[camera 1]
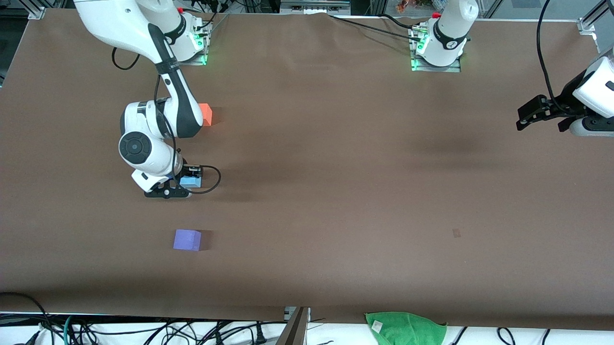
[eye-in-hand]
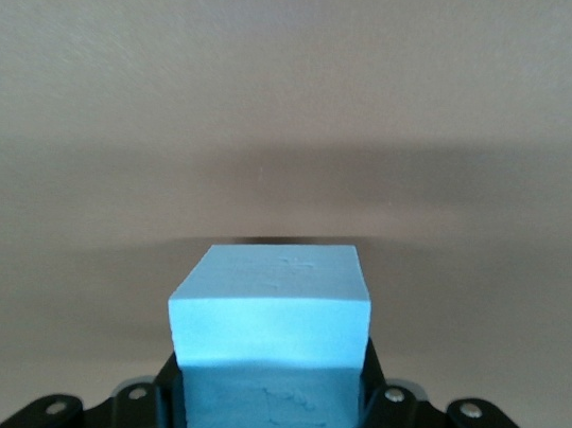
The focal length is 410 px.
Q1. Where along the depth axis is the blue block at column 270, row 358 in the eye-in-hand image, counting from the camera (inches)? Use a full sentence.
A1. From where the picture was taken, the blue block at column 270, row 358 in the eye-in-hand image is about 4.8 in away.

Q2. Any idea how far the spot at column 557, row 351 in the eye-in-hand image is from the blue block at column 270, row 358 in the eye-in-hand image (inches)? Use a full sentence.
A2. Going straight from the spot at column 557, row 351 in the eye-in-hand image to the blue block at column 270, row 358 in the eye-in-hand image covers 7.6 in.

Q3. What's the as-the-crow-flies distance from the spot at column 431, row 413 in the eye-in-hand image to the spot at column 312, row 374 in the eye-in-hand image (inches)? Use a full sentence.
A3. The distance separating the spot at column 431, row 413 in the eye-in-hand image and the spot at column 312, row 374 in the eye-in-hand image is roughly 1.4 in.

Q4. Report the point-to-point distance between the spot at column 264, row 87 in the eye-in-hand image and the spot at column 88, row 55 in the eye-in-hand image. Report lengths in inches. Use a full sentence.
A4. The actual distance between the spot at column 264, row 87 in the eye-in-hand image and the spot at column 88, row 55 in the eye-in-hand image is close to 3.1 in.

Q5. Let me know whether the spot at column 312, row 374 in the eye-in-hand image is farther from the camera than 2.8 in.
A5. yes

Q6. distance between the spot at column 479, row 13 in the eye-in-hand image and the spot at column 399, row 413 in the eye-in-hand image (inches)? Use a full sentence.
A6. distance from the spot at column 479, row 13 in the eye-in-hand image to the spot at column 399, row 413 in the eye-in-hand image is roughly 6.7 in

